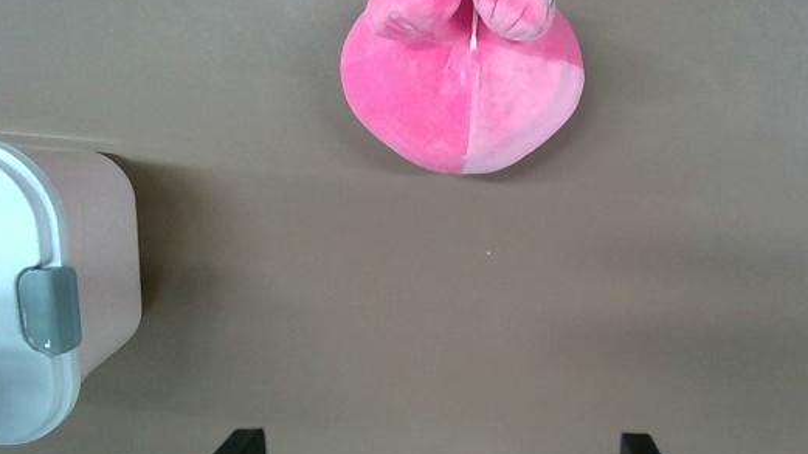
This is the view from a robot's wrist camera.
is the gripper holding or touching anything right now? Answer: No, the gripper is open and isn't holding or touching any object.
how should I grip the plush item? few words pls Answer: gently squeeze its soft body
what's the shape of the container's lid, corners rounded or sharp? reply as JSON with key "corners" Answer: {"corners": "rounded"}
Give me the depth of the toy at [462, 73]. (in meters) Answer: 0.393 metres
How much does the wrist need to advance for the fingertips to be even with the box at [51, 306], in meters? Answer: 0.245 metres
